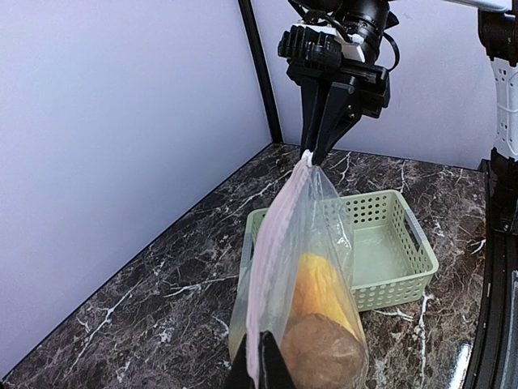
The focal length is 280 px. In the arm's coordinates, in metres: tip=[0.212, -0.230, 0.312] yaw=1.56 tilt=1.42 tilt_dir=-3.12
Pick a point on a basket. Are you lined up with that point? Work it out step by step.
Basket: at (396, 263)
Going straight down, the gripper lands: below the picture
Offset right in the picture ≈ 0.187 m
Offset up in the picture ≈ 0.256 m
Picture right, in the arm's axes = (cos(yaw), sin(yaw)) = (cos(1.56), sin(1.56)) = (0.011, 1.000)
Picture up, in the arm's axes = (-sin(yaw), cos(yaw)) = (-1.000, 0.011)
Move = offset right * picture right + offset up * picture up = 0.187 * (0.011, 1.000) + 0.256 * (-1.000, 0.011) = (-0.254, 0.190) m
Goal = tip + move = (0.212, -0.230) + (-0.254, 0.190) = (-0.042, -0.040) m
Length of the move = sqrt((-0.254)^2 + 0.190^2) = 0.317 m
Lined up (within 0.02 m)? 0.317 >= 0.02, so no
